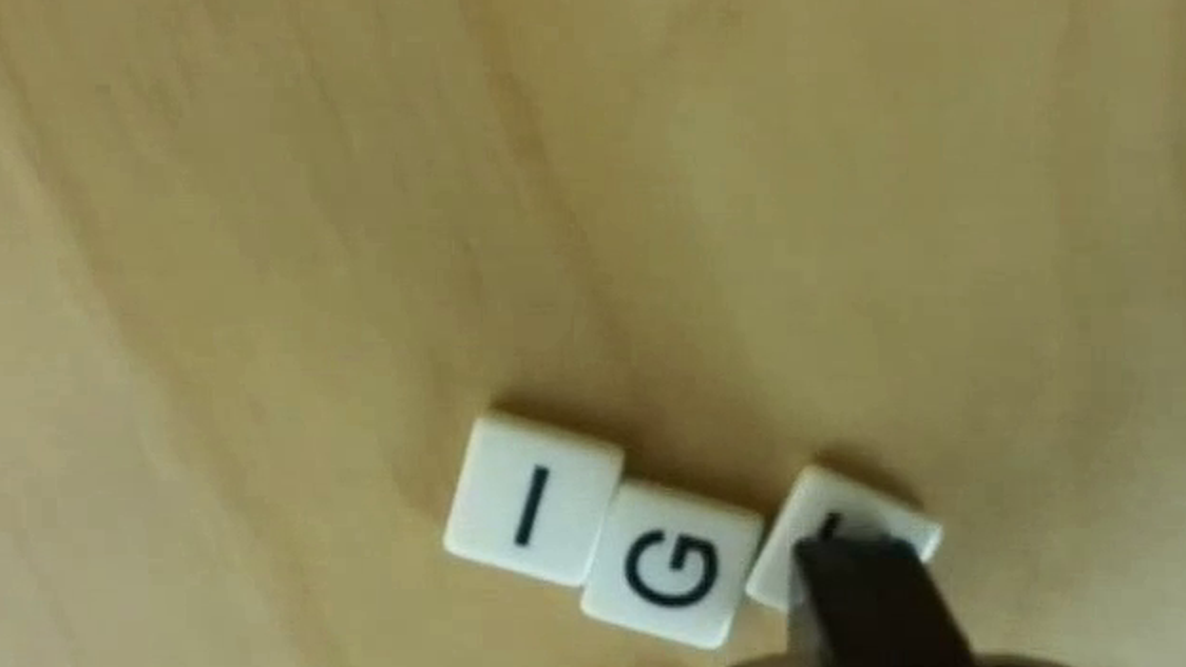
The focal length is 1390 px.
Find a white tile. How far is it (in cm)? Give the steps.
Pixel: (540, 474)
Edge pixels: (460, 479), (603, 518)
Size in the image = sqrt((603 - 460)^2 + (518 - 479)^2) = 148 px
Real size: about 1.8 cm
Distance from the camera = focal length * real size / size in the image = 1390 * 1.8 / 148 = 16.9 cm
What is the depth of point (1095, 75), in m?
0.15
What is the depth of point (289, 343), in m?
0.17
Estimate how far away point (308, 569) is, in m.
0.18
